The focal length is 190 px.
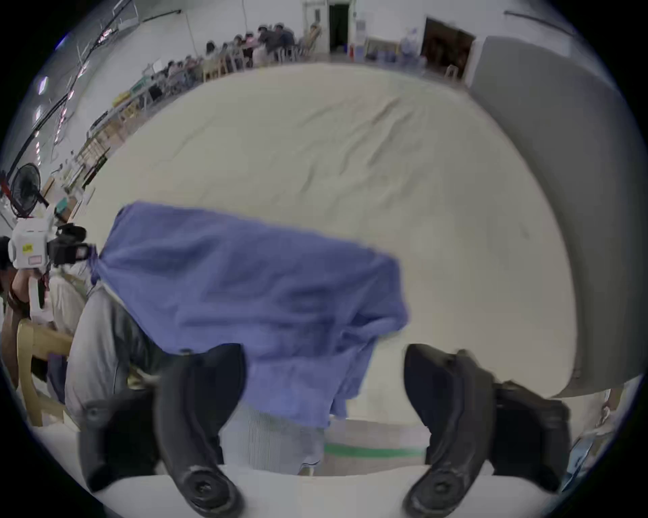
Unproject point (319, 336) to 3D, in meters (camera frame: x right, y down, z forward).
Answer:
(-0.005, 0.080, 0.189)

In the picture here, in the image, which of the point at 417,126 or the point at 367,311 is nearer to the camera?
the point at 367,311

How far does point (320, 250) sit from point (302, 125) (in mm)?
314

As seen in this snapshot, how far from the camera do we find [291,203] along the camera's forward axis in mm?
252

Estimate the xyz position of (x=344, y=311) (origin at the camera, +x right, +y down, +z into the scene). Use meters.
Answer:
(0.022, 0.055, 0.197)

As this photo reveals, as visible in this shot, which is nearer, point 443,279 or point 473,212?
point 443,279

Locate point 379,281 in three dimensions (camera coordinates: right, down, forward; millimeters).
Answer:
(63, 25, 209)

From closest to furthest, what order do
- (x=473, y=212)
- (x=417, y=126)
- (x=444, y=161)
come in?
(x=473, y=212), (x=444, y=161), (x=417, y=126)

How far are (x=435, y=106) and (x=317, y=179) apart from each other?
0.61 meters

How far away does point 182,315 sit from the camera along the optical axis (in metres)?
0.19

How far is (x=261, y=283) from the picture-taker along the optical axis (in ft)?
0.69

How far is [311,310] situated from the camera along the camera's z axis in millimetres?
199

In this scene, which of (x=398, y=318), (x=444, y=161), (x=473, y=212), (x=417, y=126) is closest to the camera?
(x=398, y=318)

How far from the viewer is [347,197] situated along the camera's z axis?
0.840 ft

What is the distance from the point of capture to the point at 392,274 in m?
0.21

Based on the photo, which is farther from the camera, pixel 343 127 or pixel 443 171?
pixel 343 127

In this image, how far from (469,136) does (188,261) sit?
0.71 metres

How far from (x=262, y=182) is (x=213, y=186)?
3.70 inches

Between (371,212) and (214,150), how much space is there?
14.12 inches

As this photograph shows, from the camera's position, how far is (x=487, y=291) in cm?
18.9

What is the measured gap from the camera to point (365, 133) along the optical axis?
0.33 meters

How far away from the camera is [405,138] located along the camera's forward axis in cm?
32.9

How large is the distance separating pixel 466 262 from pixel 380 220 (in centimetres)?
13.2
